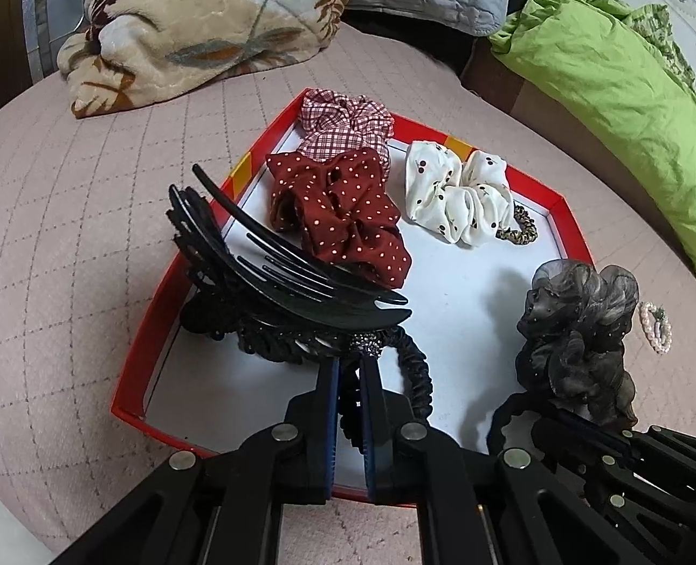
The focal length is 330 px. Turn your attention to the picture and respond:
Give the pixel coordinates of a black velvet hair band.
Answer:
(502, 419)

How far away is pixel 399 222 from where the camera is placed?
21.0cm

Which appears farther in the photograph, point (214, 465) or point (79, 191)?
point (79, 191)

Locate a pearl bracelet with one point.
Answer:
[656,326]

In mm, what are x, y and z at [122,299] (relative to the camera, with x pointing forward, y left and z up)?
(137, 112, -8)

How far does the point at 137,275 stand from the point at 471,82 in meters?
0.615

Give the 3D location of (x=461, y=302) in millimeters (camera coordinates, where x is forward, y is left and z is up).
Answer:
(186, -66, -12)

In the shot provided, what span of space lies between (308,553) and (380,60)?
54.2 centimetres

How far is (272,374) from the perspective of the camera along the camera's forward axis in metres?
0.136

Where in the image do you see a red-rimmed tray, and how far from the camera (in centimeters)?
(154, 326), 11.5 centimeters

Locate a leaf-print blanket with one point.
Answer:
[202,12]

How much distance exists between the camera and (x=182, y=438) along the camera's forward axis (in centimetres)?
11.1

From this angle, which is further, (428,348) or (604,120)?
(604,120)

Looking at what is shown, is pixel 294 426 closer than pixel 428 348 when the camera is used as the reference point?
Yes

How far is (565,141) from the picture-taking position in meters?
0.471

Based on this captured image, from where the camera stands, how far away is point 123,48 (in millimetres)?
179

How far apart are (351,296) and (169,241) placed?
10.6 centimetres

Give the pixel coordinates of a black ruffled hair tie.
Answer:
(418, 368)

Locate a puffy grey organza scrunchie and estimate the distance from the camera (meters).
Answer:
[579, 330], 0.139 meters

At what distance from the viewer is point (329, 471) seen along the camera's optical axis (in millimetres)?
68

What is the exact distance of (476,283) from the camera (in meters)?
0.199

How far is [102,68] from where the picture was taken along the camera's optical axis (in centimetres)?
18.6

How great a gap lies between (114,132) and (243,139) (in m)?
0.118
